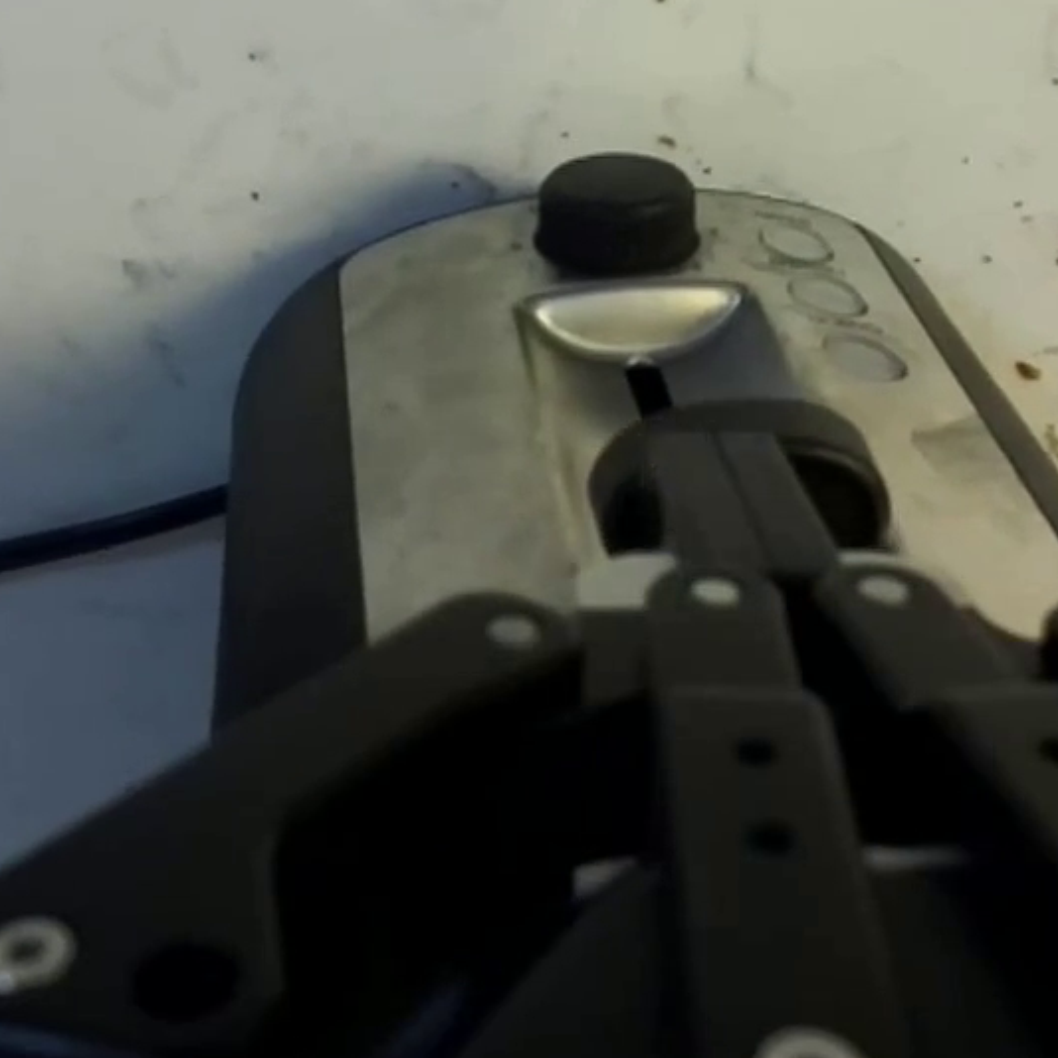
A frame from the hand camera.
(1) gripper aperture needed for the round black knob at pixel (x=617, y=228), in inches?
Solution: I'd estimate 1.1in.
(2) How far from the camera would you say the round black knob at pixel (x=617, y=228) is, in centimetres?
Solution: Roughly 26.6cm.
